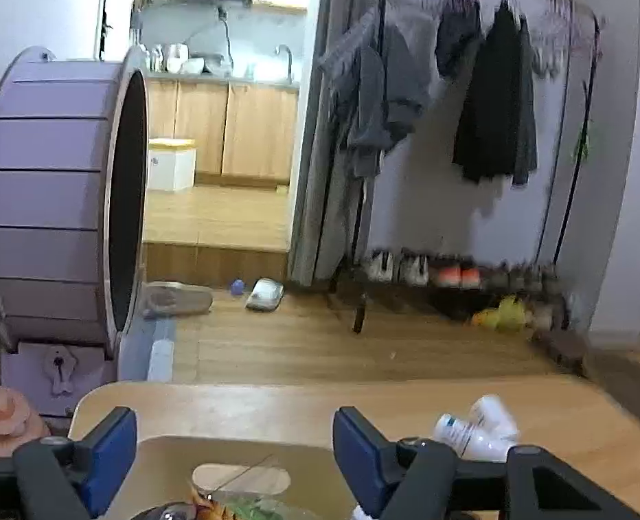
Please tell me whether the beige bin at (174, 452) or the bottles at (475, 431) is farther from the camera.
=> bottles
Find the distance between point (126, 253) and the camera. Give it in millimetres.
=> 1609
Find the depth of point (183, 301). Give it in millimetres.
=> 1807
Camera distance of point (2, 11) in millimetres?
=> 1032
Which is farther from the spot the photo was taken from, point (14, 202) or point (30, 332)?
=> point (30, 332)
Camera-to-point (327, 313) range in millimetres?
=> 2035
